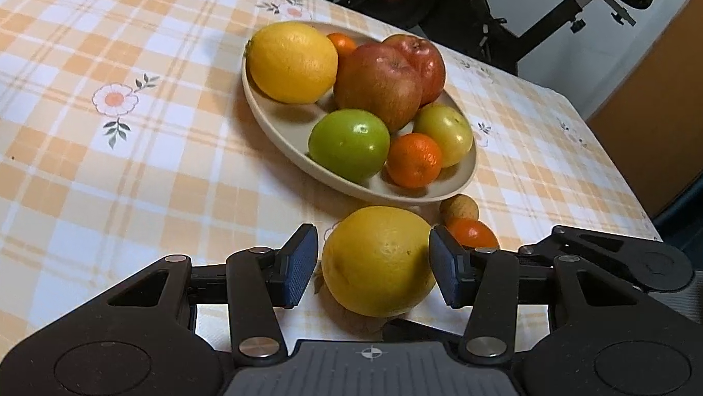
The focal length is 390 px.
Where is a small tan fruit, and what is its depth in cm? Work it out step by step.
Location: (459, 206)
Opposite edges: (440, 216), (477, 203)
Span in pixels = sqrt((477 - 440)**2 + (216 - 203)**2) = 39 px
Physical span ~ 2.7 cm
Distance = focal length * physical span / span in pixels = 390 * 2.7 / 39 = 27.0 cm
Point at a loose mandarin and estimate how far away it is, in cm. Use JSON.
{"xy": [476, 234], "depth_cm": 22.7}
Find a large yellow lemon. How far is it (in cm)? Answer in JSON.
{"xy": [378, 260], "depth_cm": 14.7}
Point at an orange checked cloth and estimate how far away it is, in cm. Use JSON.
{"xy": [97, 154], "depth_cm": 17.4}
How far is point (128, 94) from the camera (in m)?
0.21
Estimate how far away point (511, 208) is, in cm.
32.1
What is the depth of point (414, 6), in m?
1.33
